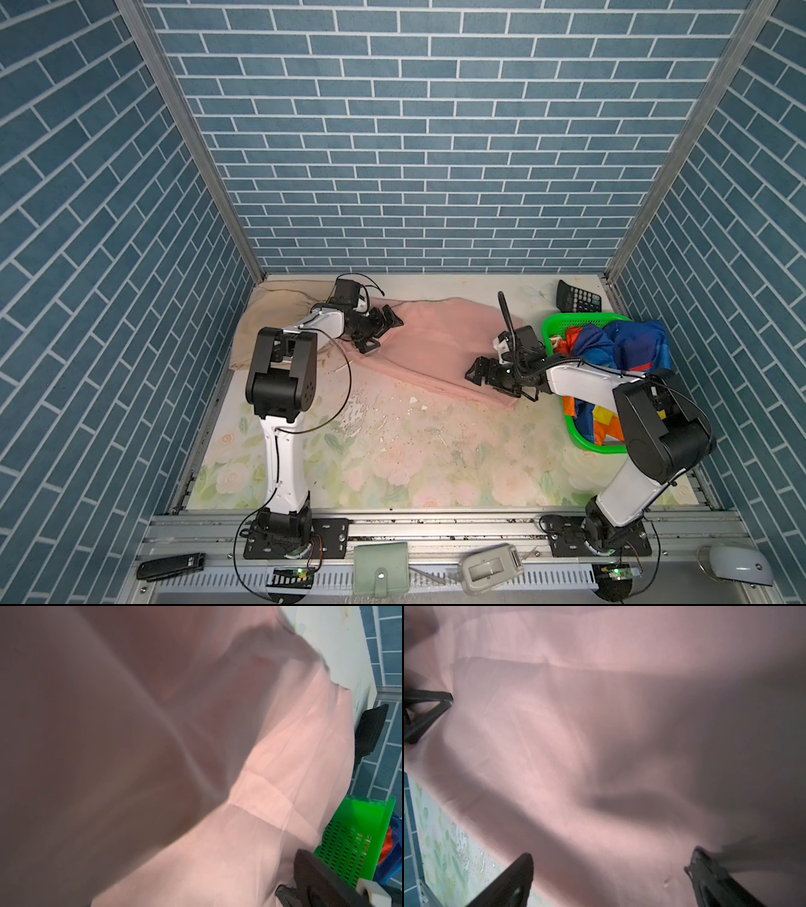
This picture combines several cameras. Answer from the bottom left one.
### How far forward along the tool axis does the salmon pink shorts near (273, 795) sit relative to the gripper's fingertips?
6.9 cm

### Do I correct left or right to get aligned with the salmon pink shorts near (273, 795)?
right

